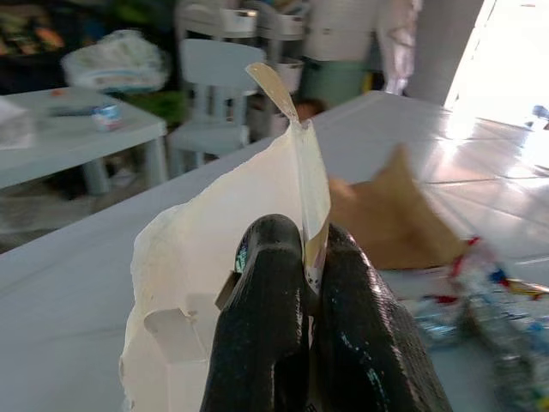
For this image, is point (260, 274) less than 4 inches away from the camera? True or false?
true
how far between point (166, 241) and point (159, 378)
1.9 inches
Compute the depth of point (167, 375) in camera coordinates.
4.4 inches
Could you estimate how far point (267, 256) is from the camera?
2.7 inches
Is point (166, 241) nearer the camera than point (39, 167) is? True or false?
true
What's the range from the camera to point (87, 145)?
35.7 inches
